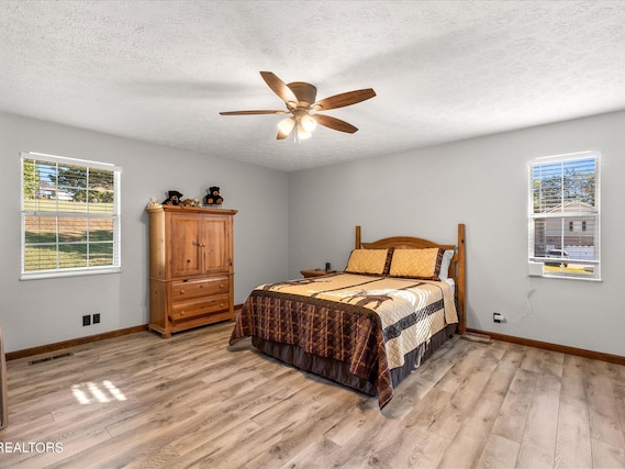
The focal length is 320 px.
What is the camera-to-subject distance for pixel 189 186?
4.67 metres

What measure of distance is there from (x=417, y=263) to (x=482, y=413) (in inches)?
79.2

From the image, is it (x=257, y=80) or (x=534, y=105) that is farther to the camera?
(x=534, y=105)

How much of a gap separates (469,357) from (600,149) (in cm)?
250

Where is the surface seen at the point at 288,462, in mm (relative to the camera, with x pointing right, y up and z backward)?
(-138, -1309, -1853)

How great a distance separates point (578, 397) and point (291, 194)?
4834 mm

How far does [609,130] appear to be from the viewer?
3224 mm

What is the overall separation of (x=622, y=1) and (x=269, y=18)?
1.90 metres

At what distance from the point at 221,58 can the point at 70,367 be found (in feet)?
10.3

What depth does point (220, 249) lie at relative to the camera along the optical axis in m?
4.56

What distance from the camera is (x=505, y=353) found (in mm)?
3446

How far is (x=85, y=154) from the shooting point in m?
3.76

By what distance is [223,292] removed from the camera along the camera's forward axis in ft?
15.1

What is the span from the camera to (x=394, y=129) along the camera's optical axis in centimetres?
370

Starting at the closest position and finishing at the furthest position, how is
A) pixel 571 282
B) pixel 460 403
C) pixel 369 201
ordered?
pixel 460 403 → pixel 571 282 → pixel 369 201

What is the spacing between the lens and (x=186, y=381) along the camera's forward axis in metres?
2.82

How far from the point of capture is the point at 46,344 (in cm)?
348

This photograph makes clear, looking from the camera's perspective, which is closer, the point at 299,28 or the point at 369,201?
the point at 299,28

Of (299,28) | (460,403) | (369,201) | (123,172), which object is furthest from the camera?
(369,201)

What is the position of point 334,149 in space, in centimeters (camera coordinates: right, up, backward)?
(31, 120, -458)

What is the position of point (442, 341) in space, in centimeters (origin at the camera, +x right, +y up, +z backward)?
(146, -120, -363)

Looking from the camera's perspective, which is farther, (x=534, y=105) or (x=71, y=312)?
(x=71, y=312)

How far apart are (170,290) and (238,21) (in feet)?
10.3
